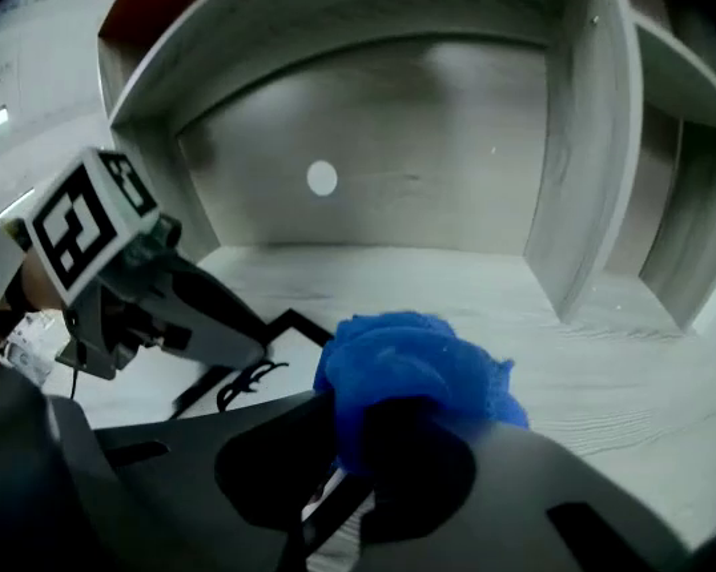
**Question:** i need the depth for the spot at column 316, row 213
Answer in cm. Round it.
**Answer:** 32 centimeters or so.

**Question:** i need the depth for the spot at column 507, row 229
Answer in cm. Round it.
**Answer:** 23 centimeters or so.

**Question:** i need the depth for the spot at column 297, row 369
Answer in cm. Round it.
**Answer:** 15 centimeters or so.

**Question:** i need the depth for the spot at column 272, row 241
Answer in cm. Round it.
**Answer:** 38 centimeters or so.

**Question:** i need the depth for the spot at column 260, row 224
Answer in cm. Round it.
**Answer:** 36 centimeters or so.

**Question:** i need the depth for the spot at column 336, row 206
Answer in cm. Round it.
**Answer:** 30 centimeters or so.

